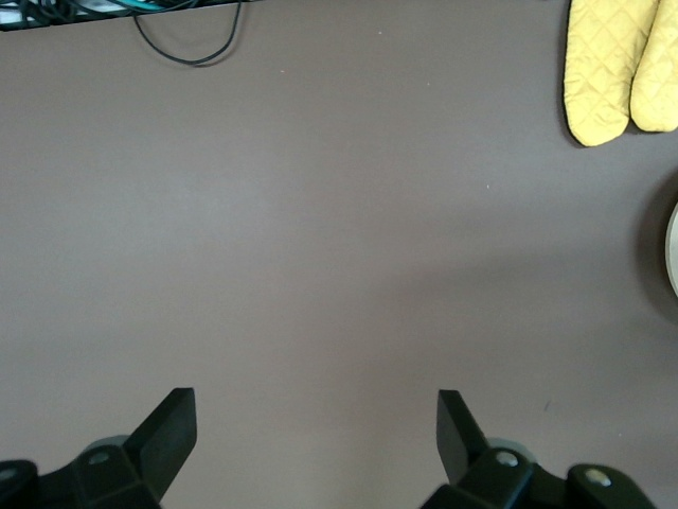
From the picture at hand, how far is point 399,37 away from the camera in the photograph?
23.90 inches

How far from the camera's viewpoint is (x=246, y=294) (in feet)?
2.12

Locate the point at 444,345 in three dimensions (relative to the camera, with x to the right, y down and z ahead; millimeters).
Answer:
(165, 139, 664)

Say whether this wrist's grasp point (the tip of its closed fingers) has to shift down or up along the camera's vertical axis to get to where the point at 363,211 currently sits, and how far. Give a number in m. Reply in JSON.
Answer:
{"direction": "up", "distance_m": 0.136}

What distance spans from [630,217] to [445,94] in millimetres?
354

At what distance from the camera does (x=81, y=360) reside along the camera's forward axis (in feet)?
2.15

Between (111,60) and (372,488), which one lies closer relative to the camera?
(111,60)

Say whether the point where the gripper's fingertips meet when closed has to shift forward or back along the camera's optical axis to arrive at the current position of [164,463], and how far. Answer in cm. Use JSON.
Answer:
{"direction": "back", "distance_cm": 3.8}

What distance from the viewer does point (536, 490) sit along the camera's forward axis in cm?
9.9

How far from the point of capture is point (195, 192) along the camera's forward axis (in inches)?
24.71

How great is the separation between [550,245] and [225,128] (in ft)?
1.76

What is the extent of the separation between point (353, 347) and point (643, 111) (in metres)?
0.56

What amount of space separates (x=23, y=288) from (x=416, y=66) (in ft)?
2.29

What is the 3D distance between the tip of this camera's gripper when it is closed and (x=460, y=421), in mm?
62

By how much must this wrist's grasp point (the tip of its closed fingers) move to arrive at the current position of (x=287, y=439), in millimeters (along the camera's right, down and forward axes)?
(-80, 237, 514)

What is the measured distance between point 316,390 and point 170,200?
1.241 feet

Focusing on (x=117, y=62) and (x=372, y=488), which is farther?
(x=372, y=488)

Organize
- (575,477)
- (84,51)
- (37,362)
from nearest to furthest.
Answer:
(575,477), (84,51), (37,362)

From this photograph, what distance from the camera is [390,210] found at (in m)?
0.64

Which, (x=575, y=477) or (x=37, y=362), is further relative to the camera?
(x=37, y=362)

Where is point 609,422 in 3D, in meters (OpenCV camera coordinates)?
(0.451, 0.276, 0.686)

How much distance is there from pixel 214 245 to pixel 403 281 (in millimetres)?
300

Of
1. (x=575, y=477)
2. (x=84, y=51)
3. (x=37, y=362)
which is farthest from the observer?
(x=37, y=362)

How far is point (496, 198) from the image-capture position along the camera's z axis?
63.8cm

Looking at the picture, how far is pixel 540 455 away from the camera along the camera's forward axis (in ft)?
2.27

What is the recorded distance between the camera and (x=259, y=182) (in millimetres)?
628

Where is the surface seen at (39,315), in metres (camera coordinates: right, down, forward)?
(-0.480, 0.089, 0.645)
